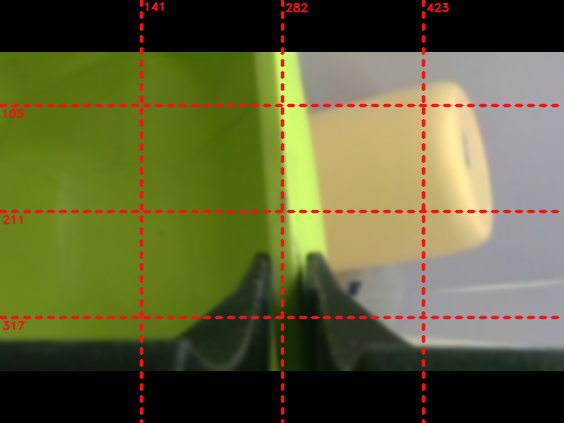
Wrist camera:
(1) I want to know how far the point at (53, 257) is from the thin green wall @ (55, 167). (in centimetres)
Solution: 4.6 cm
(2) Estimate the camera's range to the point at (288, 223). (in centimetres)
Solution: 12.3 cm
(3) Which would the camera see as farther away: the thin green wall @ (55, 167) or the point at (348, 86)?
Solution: The point at (348, 86)
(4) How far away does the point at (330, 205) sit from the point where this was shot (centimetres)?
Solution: 52.5 cm
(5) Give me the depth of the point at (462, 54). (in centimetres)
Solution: 64.4 cm
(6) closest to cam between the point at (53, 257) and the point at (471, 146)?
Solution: The point at (53, 257)
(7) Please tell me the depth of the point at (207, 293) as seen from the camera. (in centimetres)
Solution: 20.5 cm
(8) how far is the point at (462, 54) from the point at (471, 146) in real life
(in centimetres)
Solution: 22.8 cm
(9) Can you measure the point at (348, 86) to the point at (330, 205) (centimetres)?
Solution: 29.4 cm
